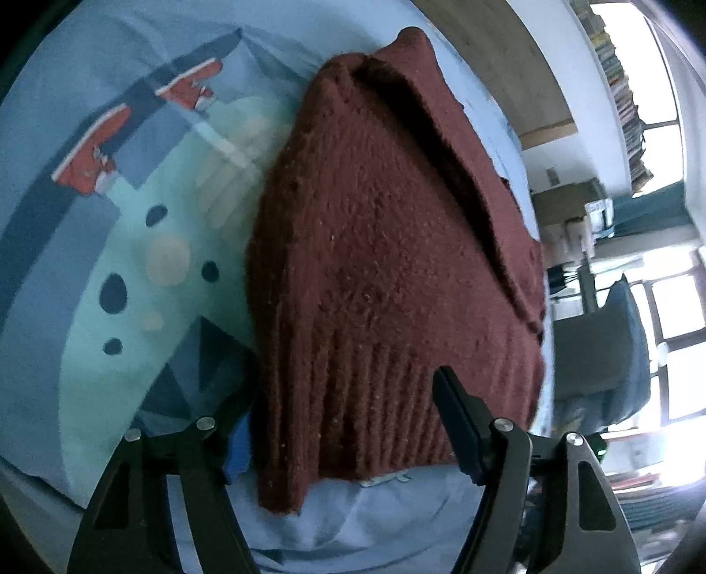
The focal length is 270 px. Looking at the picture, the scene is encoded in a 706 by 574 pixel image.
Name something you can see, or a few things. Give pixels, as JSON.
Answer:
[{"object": "shelf", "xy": [618, 84]}]

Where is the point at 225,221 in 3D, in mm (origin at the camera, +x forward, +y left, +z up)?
(128, 70, 39)

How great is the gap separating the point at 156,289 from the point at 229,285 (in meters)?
0.039

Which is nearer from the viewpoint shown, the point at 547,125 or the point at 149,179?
the point at 149,179

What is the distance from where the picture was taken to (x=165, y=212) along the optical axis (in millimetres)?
105

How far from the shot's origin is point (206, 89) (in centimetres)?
12.1

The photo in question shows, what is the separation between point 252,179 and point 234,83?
89mm

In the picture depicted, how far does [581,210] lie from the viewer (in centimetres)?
141.0

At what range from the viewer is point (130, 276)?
92mm

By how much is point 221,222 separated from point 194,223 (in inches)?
0.59

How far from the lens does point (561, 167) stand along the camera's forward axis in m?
1.489

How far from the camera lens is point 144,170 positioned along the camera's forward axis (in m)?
0.097

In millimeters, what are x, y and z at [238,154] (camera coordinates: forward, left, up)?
(136, 71, 85)

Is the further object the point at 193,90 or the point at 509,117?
the point at 509,117

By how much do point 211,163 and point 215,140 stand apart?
0.018 m

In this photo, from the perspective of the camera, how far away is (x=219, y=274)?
124 millimetres

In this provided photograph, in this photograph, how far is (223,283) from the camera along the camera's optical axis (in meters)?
0.124

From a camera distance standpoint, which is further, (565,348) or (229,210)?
(565,348)
